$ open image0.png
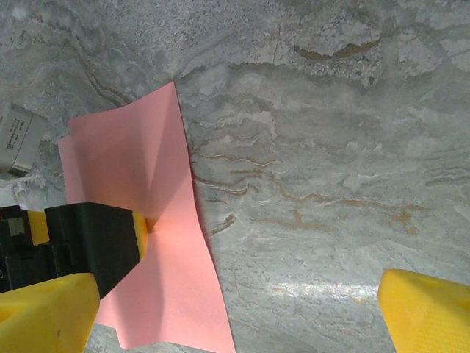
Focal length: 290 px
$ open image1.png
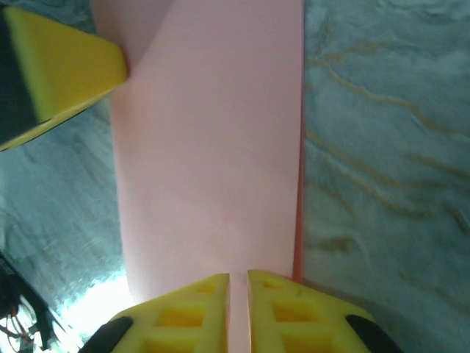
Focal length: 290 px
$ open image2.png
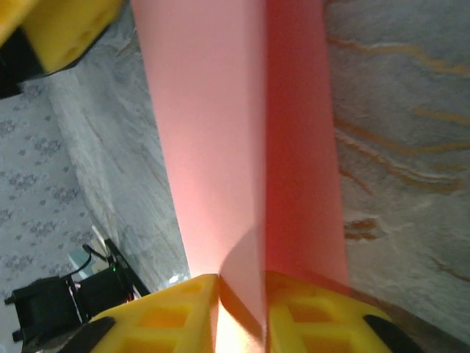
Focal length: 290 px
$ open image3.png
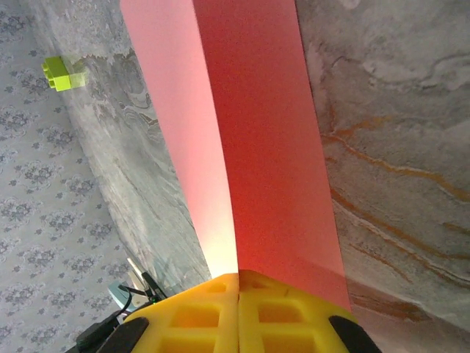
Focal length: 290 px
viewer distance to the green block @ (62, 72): 38 cm
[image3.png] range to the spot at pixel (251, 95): 8 cm
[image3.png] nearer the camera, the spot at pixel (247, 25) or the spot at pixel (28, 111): The spot at pixel (247, 25)
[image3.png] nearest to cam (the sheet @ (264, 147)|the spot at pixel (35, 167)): The sheet @ (264, 147)
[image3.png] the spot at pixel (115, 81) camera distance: 22 cm
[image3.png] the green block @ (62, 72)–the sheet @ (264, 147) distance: 41 cm
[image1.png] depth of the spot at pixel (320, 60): 7 cm
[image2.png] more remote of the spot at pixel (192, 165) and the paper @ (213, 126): The spot at pixel (192, 165)
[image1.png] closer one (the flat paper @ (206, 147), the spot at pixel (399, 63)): The spot at pixel (399, 63)
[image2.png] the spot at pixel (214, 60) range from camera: 10 cm
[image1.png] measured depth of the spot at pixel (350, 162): 8 cm
